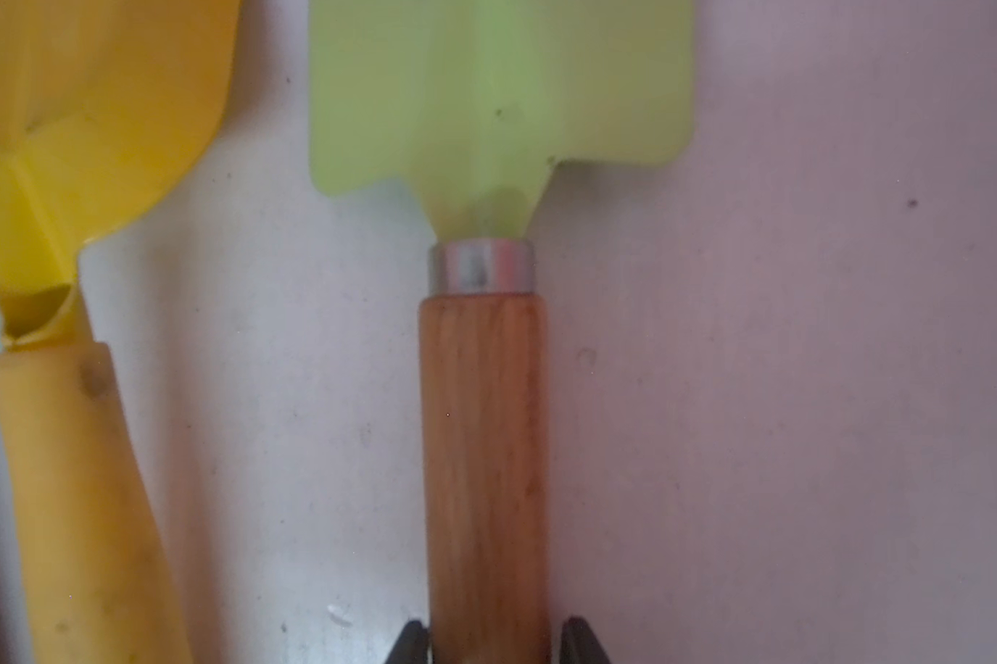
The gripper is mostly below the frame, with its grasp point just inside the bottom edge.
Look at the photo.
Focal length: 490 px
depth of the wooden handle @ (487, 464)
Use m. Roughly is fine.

Around 0.08 m.

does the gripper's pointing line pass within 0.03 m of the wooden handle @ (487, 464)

No.

